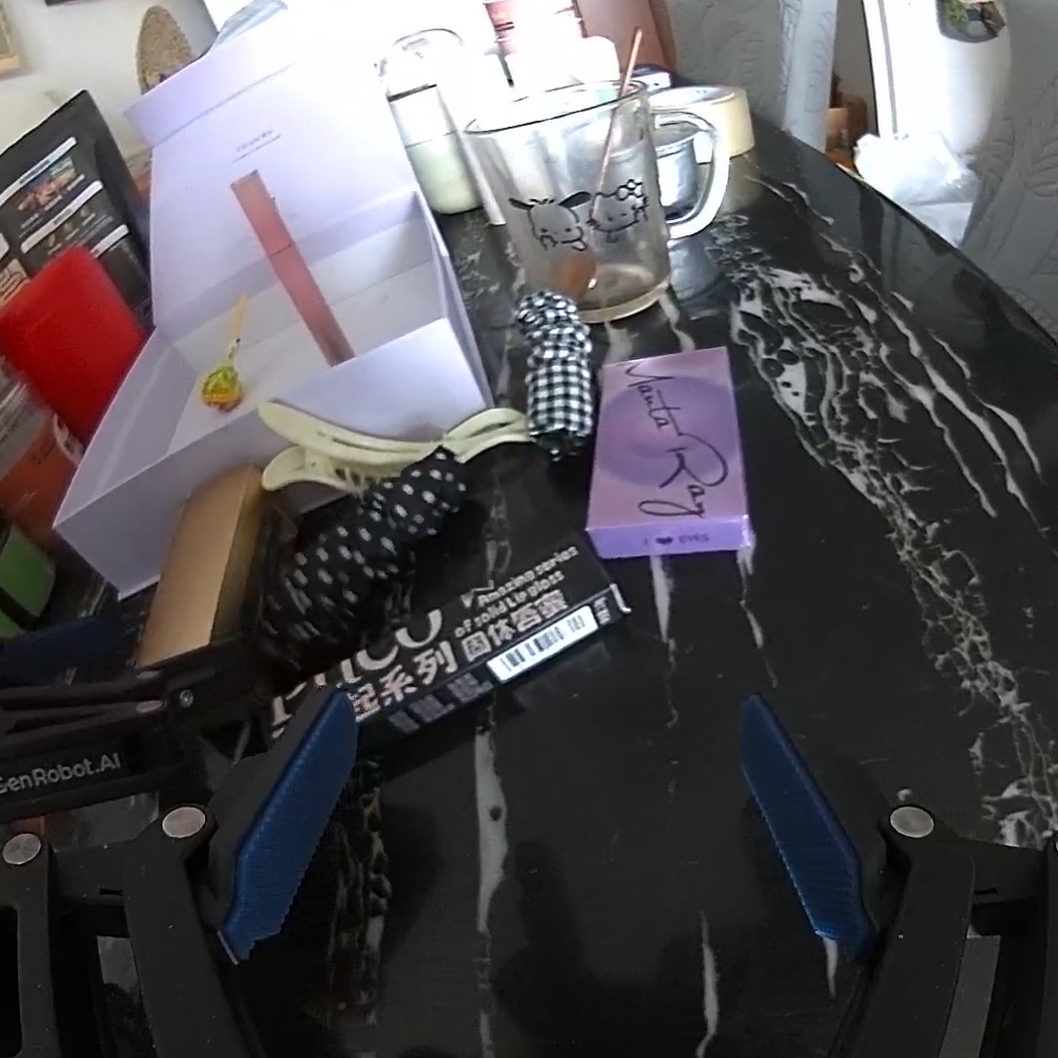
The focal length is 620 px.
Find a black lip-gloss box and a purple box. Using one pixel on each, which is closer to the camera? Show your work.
Black lip-gloss box: pixel (482, 645), depth ≈ 17.2 cm
Purple box: pixel (668, 454), depth ≈ 20.3 cm
Depths: 17.2 < 20.3
Answer: black lip-gloss box
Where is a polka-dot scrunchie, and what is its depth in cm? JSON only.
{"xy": [361, 544], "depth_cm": 20.8}
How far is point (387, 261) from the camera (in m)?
0.40
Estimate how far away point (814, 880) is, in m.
0.07
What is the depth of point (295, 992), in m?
0.13
